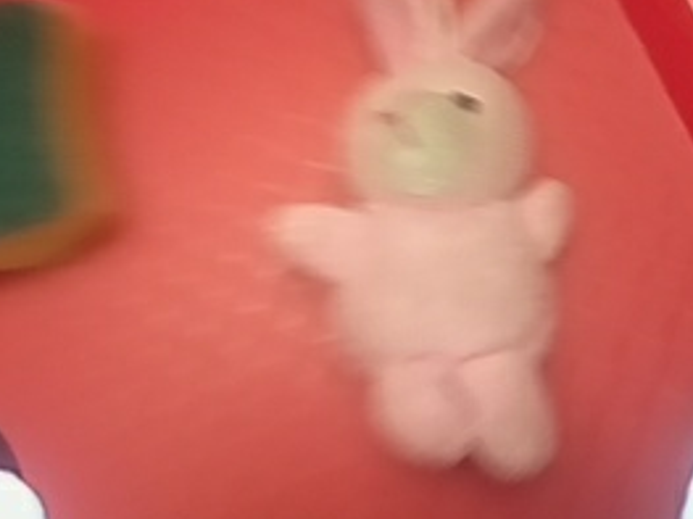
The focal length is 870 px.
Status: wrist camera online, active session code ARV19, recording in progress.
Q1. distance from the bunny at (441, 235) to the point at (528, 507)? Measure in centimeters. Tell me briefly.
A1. roughly 6.1 centimeters

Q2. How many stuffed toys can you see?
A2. Just one

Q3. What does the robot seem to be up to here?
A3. Possibly picking up a soft toy

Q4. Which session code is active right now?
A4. ARV19

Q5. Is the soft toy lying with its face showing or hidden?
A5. It is lying with its face showing.

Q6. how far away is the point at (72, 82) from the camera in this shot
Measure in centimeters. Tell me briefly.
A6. About 17.3 centimeters from the camera.

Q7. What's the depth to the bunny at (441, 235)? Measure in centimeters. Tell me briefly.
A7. About 15.7 centimeters.

